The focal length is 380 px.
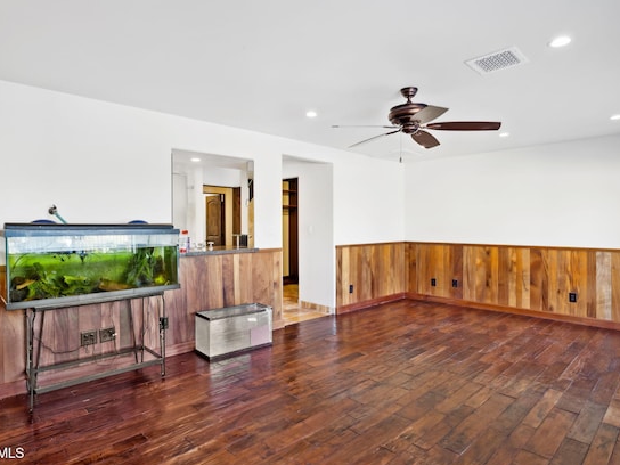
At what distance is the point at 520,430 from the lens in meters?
2.34

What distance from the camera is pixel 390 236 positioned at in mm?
6255

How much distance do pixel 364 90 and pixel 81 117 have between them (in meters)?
2.34

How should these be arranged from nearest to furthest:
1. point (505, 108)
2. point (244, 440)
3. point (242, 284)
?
point (244, 440) < point (505, 108) < point (242, 284)

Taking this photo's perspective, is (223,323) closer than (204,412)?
No

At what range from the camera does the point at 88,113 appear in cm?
317

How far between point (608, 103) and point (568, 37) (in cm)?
168

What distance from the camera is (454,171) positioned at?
6.00 m

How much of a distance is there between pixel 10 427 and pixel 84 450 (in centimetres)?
66

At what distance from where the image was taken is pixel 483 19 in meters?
2.04

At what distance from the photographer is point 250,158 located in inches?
169

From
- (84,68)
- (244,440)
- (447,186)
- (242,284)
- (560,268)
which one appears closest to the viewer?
(244,440)

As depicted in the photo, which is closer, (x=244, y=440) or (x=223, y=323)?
(x=244, y=440)

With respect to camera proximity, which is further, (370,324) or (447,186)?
(447,186)

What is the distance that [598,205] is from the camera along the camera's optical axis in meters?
4.74

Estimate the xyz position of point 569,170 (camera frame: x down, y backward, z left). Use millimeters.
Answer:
(-803, -4932, -3347)

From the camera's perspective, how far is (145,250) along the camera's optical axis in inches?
122

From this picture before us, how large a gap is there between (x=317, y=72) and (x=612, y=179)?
4124 mm

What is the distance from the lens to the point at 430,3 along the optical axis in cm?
190

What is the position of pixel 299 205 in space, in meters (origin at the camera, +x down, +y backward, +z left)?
(-0.41, -5.74, 0.17)

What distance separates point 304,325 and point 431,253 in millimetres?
2640

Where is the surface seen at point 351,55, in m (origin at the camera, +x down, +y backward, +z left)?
(-1.15, -2.46, -0.27)

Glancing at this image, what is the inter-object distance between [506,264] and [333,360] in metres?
3.33
